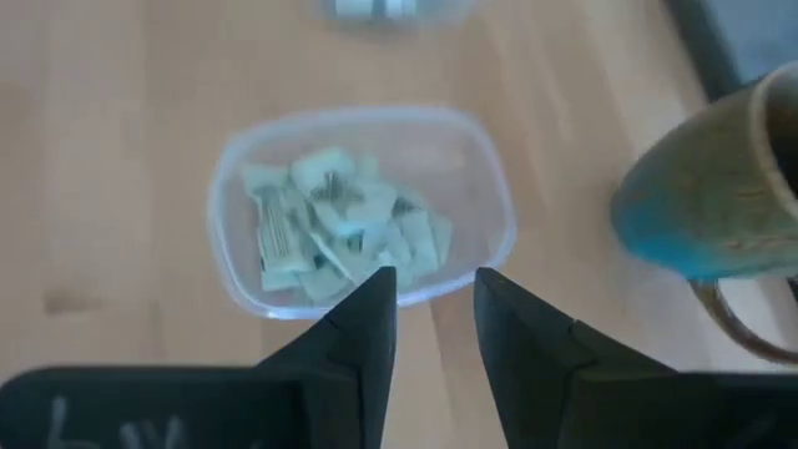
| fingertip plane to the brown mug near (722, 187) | 9 cm |
